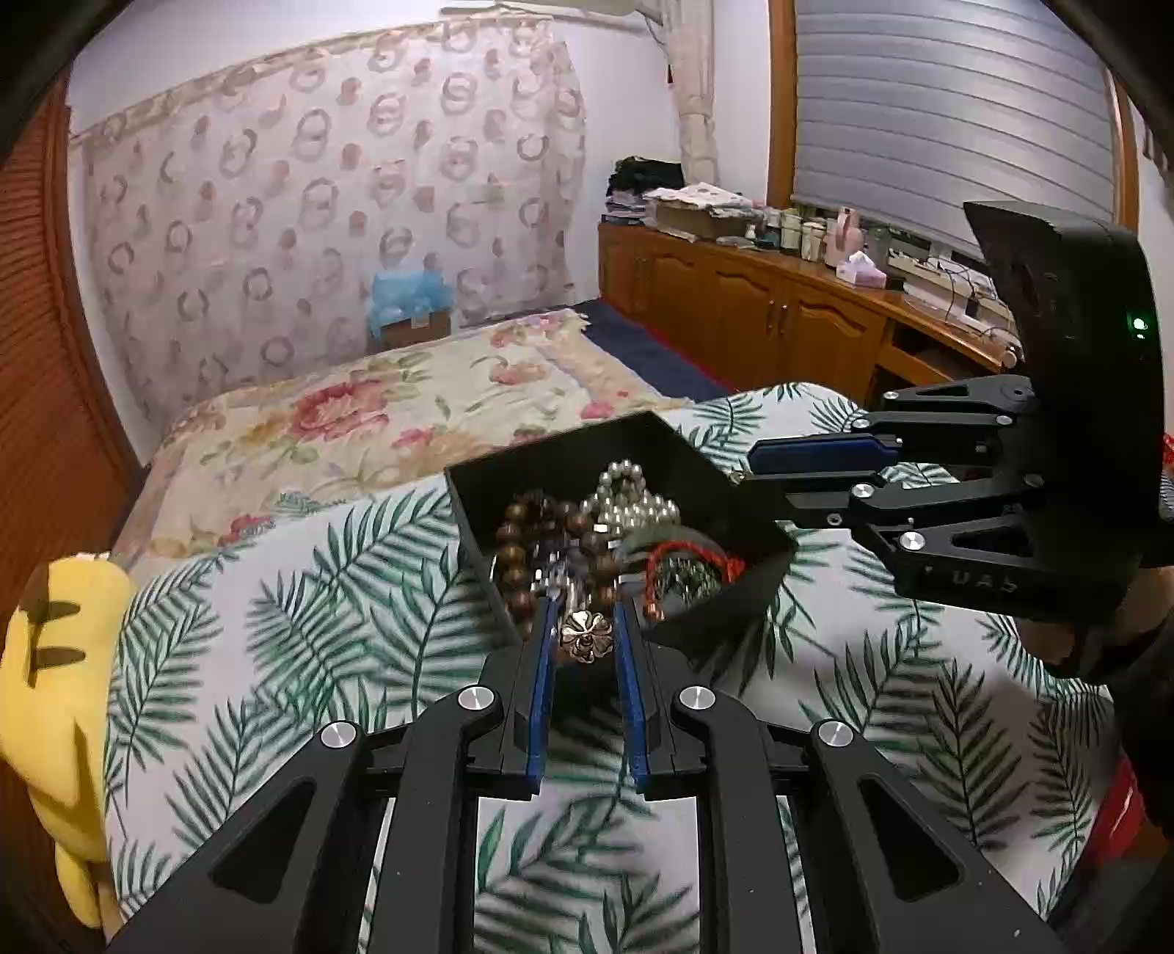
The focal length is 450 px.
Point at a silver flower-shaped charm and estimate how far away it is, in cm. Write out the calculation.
Location: (585, 634)
Edges: (586, 610), (586, 663)
Span in the image = 663 - 610 = 53 px
Physical span ≈ 1.6 cm
Depth = focal length · physical span / span in the image = 450 · 1.6 / 53 = 13.6 cm
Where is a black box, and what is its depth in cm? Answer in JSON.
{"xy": [564, 465], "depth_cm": 25.6}
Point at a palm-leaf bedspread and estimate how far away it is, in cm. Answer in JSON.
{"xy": [356, 610], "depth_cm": 22.1}
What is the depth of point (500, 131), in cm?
145.0
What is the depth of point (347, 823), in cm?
5.0
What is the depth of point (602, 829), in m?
0.14
